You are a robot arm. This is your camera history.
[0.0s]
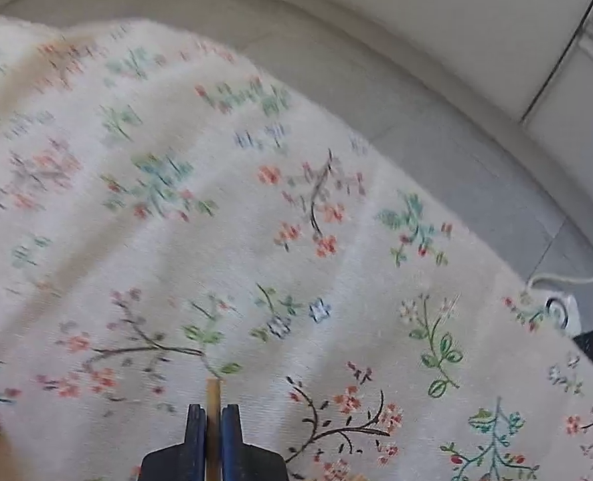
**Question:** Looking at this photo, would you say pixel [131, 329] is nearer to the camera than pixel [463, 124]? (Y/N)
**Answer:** Y

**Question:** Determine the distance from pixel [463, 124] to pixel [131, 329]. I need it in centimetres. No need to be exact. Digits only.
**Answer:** 66

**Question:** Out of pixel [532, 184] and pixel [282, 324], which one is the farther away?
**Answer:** pixel [532, 184]

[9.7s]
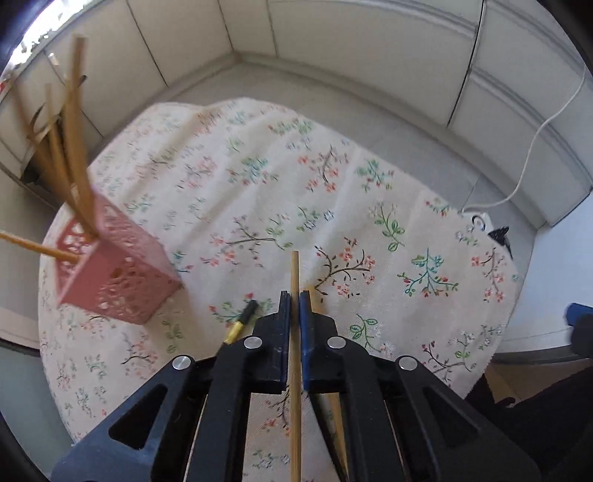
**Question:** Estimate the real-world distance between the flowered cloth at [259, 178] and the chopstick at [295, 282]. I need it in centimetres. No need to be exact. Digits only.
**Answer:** 13

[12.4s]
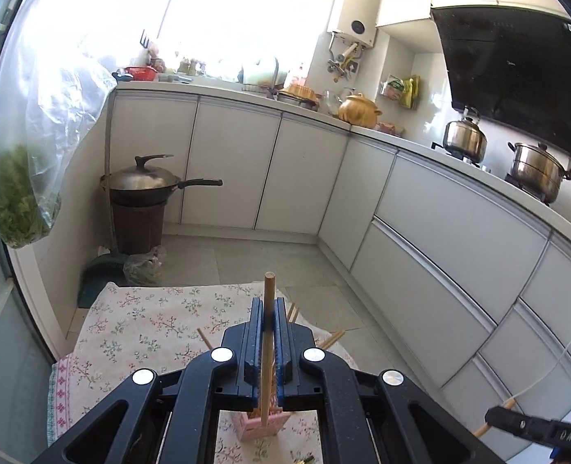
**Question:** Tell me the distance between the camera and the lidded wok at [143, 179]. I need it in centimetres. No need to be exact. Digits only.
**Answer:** 81

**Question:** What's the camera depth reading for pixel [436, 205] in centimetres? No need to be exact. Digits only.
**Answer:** 79

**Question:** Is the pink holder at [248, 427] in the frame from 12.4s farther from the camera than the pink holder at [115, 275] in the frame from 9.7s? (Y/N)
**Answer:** Y

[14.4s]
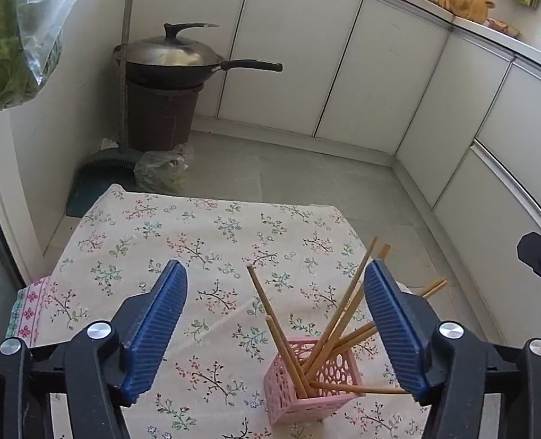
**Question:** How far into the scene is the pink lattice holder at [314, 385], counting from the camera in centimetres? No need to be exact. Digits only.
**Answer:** 32

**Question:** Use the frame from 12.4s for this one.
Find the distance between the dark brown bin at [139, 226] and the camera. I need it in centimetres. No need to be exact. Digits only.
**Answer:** 88

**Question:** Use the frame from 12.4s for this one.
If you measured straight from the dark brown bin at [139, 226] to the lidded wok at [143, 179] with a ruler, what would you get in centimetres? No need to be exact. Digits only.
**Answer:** 19

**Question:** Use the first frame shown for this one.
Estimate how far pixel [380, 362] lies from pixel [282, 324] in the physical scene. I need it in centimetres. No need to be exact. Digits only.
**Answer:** 4

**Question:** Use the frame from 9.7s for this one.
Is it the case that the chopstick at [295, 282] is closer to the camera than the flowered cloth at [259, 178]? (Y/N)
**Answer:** Y

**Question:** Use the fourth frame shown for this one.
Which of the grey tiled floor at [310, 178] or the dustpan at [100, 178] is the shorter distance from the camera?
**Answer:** dustpan

